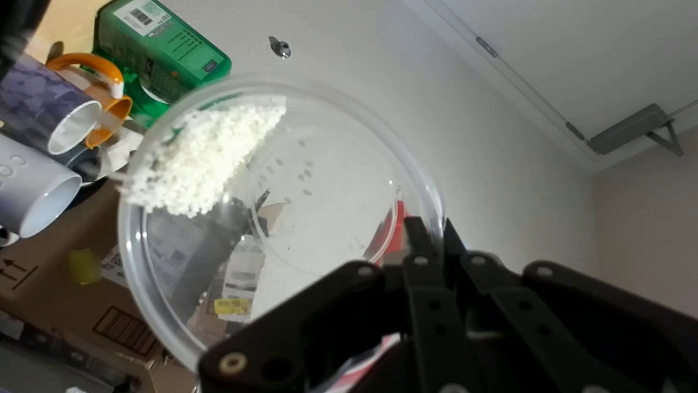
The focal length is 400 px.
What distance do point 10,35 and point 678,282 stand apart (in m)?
2.31

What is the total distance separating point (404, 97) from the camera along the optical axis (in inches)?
72.61

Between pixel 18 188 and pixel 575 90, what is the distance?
239.5cm

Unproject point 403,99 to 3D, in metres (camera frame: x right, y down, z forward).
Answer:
(0.238, -0.447, 1.837)

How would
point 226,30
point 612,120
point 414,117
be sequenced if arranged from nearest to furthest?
1. point 226,30
2. point 414,117
3. point 612,120

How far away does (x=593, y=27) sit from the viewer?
189.3 centimetres

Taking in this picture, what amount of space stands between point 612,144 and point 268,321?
2.65 meters

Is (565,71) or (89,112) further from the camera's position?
(565,71)

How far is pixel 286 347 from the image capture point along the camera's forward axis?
8.9 cm

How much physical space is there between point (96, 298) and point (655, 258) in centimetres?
226.9

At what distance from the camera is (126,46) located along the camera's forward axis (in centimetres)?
54.9

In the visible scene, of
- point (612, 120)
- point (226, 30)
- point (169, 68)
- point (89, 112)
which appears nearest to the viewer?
point (89, 112)

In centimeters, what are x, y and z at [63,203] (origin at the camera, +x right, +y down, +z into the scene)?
(-36.0, 0.9, 50.1)

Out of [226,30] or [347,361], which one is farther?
[226,30]

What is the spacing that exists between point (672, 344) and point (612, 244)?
8.000 ft

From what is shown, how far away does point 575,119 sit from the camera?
2287 millimetres

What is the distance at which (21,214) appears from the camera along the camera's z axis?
43.3 cm

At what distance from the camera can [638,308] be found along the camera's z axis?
10.3cm

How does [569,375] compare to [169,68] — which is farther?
[169,68]

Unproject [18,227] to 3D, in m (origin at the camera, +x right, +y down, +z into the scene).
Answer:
(-0.364, 0.033, 0.438)

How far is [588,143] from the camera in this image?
7.666ft

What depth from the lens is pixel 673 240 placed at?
1887 mm

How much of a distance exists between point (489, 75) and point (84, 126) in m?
2.17
